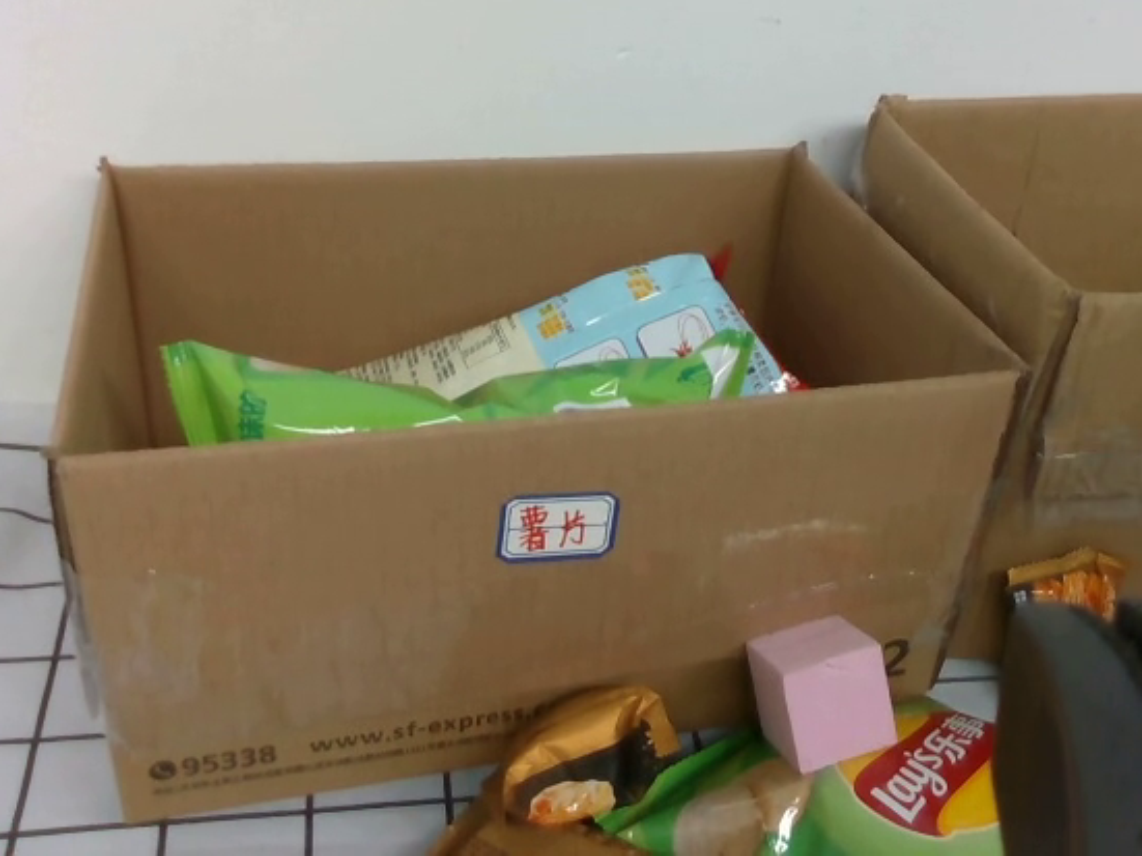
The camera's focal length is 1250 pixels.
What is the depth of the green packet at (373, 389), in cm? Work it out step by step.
Physical size ≈ 19.9 cm
Endpoints: (173, 394), (743, 381)
Apparent size = √((743 − 173)² + (394 − 381)²) = 570 px
Distance from the camera = focal length × physical size / apparent size = 1250 × 19.9 / 570 = 43.6 cm
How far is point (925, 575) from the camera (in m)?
0.47
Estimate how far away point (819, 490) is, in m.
0.42
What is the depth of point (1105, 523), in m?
0.50
